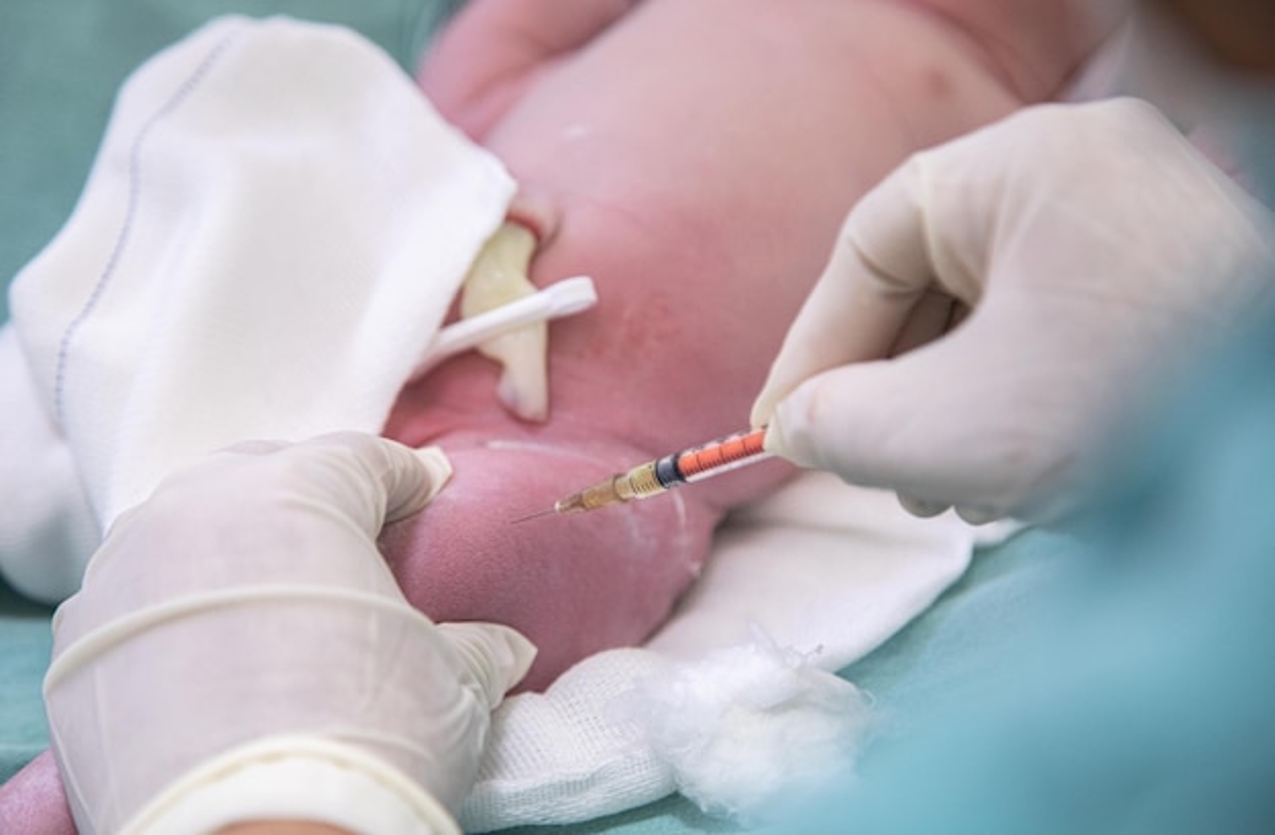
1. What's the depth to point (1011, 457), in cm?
33.4 centimetres.
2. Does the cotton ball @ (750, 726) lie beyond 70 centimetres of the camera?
no
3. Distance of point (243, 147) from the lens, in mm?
Depth: 534 millimetres.
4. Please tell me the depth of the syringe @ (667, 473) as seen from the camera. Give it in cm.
Somewhere near 42.8 centimetres.
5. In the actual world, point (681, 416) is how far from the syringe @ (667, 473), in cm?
8.7 centimetres
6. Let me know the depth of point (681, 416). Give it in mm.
514 millimetres from the camera.
